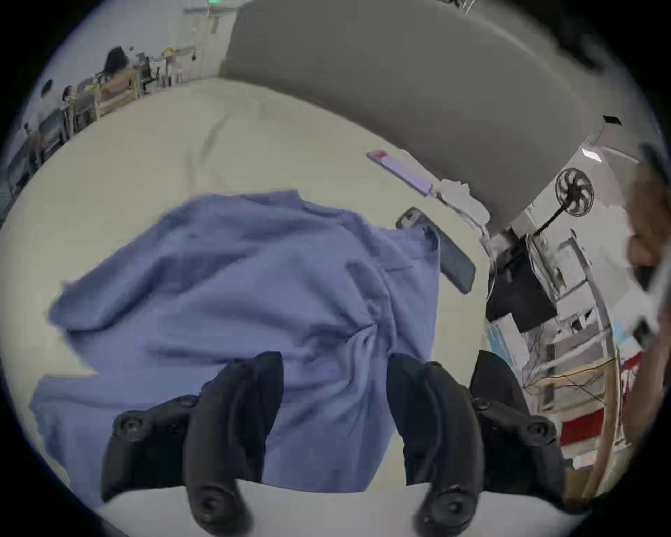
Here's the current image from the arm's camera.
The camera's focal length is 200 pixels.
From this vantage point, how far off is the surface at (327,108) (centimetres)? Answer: Roughly 53.2 cm.
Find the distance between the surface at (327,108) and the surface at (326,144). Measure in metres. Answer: Roughly 0.328 m.
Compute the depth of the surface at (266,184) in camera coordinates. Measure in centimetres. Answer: Roughly 25.1 cm.
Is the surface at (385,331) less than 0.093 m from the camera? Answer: No.
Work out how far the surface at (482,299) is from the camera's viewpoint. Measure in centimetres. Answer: Roughly 28.7 cm.
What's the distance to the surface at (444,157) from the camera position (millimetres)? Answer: Roughly 446 mm.
